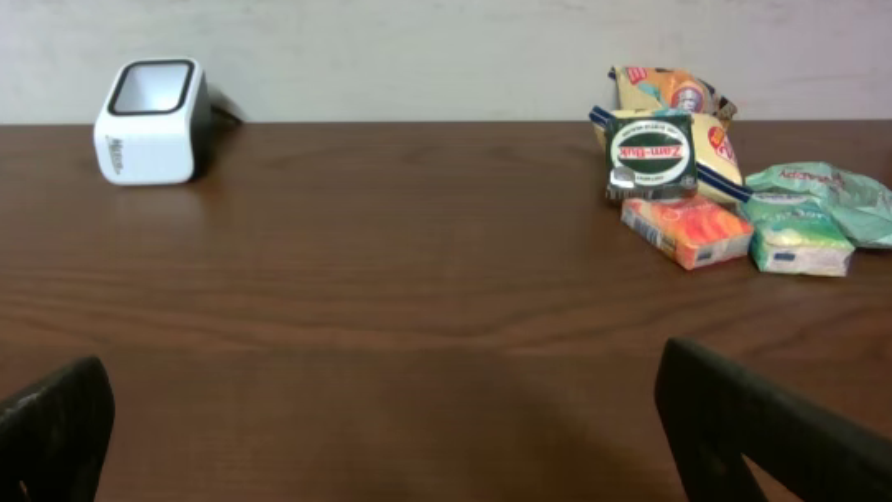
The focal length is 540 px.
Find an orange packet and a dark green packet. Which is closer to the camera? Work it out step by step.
Orange packet: pixel (695, 231), depth ≈ 37.5 cm
Dark green packet: pixel (650, 157), depth ≈ 41.4 cm
Depths: 37.5 < 41.4
Answer: orange packet
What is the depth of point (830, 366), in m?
0.30
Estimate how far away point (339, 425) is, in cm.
28.1
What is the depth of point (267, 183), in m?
0.51
